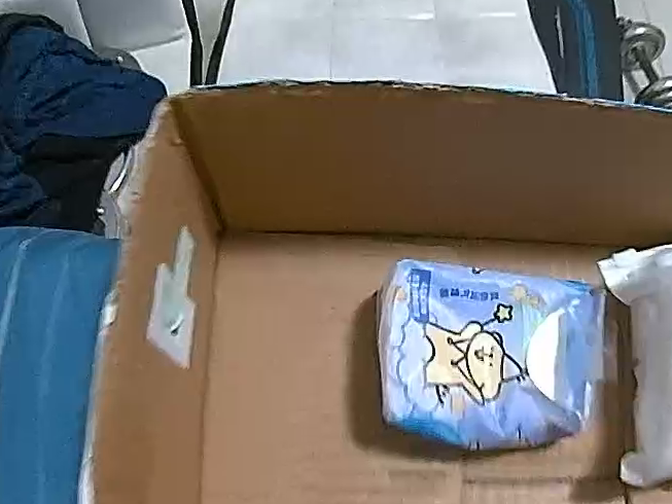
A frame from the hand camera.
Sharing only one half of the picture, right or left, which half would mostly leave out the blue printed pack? left
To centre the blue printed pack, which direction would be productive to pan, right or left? right
